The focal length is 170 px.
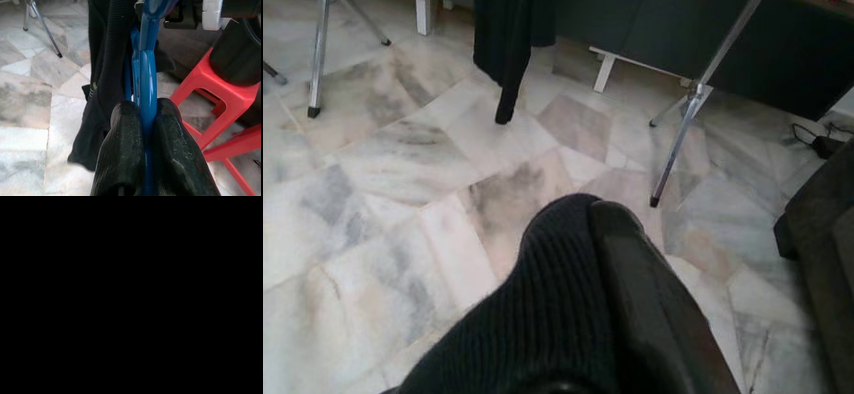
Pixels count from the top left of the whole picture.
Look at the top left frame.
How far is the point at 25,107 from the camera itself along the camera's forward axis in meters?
0.891

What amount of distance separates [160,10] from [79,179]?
2.766 ft

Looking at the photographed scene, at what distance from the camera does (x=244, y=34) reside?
1.934ft

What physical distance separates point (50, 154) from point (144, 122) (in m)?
0.859

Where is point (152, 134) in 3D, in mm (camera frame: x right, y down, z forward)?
(9, 16, 74)

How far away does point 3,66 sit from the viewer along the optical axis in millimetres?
1009

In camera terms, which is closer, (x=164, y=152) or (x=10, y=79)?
(x=164, y=152)

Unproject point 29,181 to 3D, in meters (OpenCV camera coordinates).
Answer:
(-0.447, 0.362, 0.712)

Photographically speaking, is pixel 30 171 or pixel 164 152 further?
pixel 30 171

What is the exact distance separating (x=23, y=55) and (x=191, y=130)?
45.87 inches

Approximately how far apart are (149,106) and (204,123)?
3.830ft

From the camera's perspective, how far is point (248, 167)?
105.9 cm

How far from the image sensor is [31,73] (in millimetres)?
1022

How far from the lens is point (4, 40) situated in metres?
1.124

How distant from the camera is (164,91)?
1.197 m

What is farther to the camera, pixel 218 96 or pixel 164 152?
pixel 218 96

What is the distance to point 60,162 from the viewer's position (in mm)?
778
